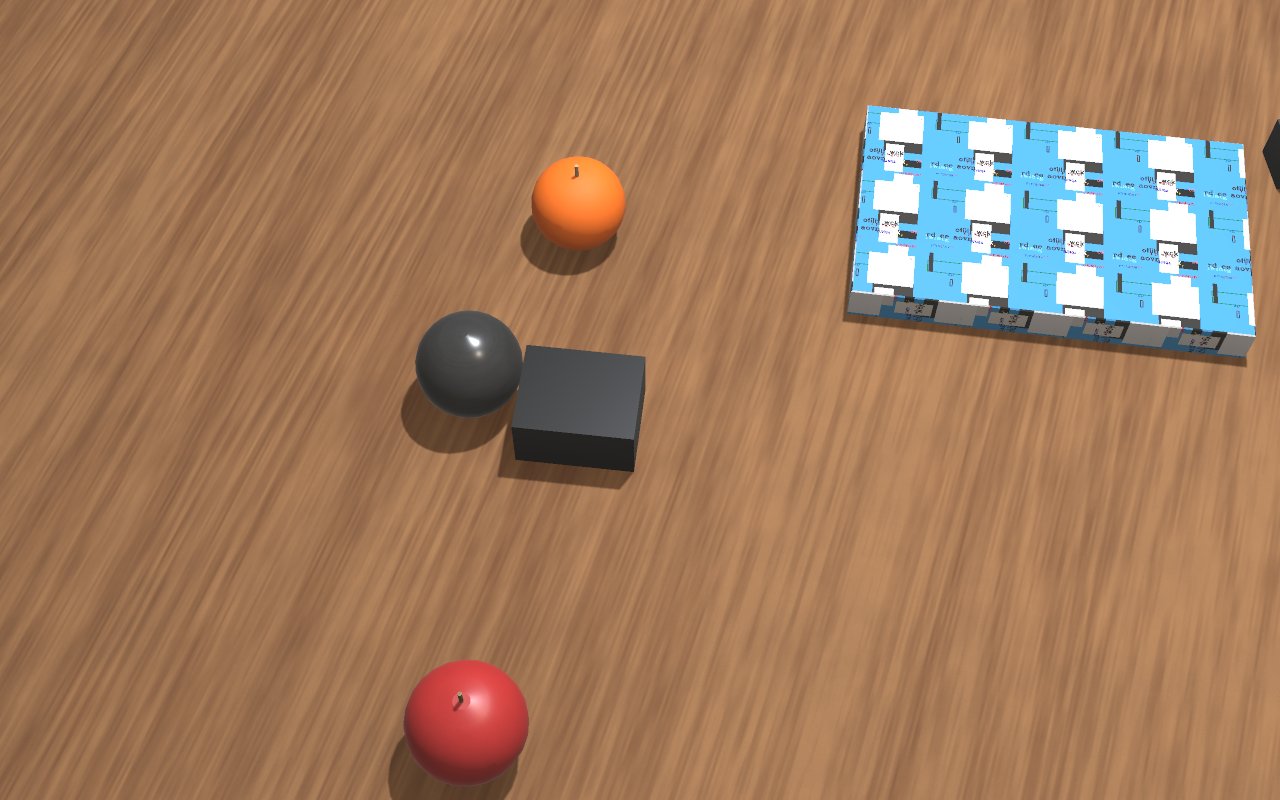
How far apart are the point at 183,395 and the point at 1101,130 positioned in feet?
2.10

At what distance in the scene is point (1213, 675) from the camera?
0.97 metres

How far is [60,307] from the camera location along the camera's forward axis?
3.646ft

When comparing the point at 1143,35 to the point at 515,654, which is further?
the point at 1143,35

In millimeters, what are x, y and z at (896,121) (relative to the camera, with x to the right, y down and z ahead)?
(177, -192, 1162)

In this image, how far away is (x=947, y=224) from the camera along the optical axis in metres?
1.11

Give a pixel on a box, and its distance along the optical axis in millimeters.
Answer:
[1053,232], 1111 millimeters

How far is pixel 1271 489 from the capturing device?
40.89 inches

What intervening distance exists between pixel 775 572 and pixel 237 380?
36.6 cm

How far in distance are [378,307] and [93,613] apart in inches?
10.49

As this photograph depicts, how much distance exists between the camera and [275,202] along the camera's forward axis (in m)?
1.16

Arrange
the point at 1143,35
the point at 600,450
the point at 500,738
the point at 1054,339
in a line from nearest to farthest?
the point at 500,738 → the point at 600,450 → the point at 1054,339 → the point at 1143,35

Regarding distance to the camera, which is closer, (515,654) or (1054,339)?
(515,654)

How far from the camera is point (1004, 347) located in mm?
1094

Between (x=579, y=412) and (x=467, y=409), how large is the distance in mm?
69

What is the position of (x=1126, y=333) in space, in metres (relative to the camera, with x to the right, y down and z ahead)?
(0.313, -0.043, 1.084)

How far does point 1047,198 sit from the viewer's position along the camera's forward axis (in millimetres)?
1126

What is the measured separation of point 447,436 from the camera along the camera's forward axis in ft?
3.47
